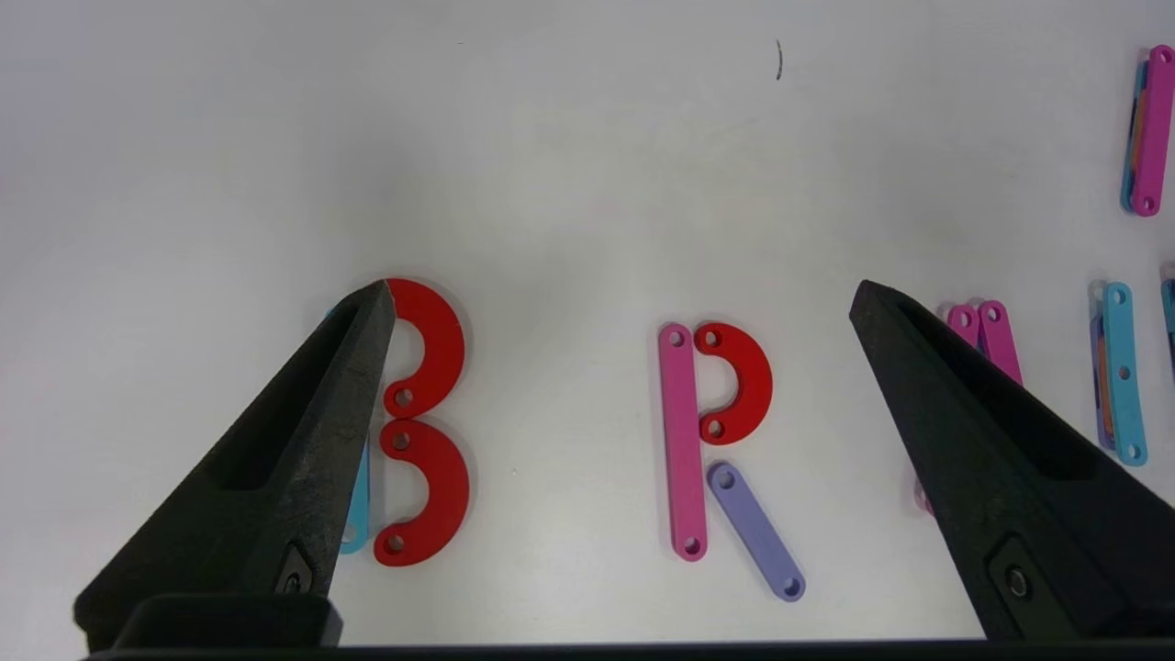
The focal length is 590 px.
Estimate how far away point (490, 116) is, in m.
0.34
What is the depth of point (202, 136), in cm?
30.7
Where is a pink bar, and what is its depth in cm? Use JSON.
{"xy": [675, 341], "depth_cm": 33.8}
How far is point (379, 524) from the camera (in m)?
0.30
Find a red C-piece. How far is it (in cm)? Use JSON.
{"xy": [720, 341], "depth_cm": 34.3}
